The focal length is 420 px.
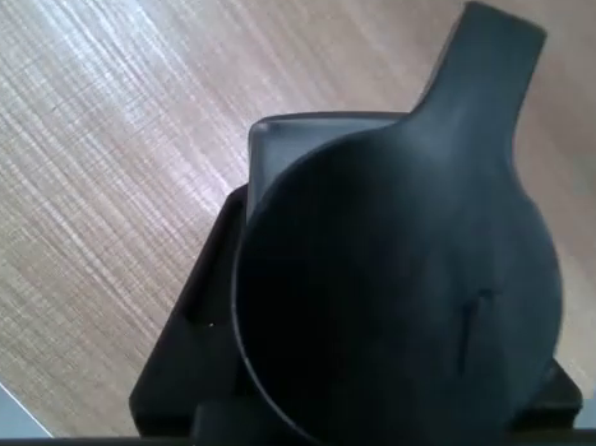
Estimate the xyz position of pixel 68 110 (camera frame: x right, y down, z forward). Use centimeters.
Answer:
(-11.1, -5.5, 19.5)

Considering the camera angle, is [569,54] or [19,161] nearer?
[19,161]

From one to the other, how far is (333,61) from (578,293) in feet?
0.713

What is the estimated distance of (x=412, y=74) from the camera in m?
0.235

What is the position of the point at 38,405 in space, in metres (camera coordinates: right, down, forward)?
(-0.120, 0.085, 0.189)

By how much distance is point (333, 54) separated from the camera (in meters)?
0.224

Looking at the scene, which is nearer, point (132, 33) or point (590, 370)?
point (132, 33)

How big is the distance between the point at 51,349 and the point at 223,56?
0.166 meters

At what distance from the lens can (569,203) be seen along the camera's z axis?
267mm

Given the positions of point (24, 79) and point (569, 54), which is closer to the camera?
point (24, 79)

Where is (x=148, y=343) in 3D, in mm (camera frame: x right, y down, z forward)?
(-74, 59, 203)

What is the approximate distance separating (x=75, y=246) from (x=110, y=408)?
0.261 feet

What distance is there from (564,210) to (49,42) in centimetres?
30.8

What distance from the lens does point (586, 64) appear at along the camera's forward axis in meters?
0.265

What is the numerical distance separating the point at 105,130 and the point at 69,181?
0.030 meters

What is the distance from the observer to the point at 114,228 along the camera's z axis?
20.2cm

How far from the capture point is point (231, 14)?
212 millimetres

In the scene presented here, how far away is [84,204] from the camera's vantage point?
0.653 ft

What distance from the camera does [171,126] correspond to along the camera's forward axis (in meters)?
0.207

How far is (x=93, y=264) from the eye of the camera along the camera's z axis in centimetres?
19.8

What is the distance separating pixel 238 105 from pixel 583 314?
0.257 m
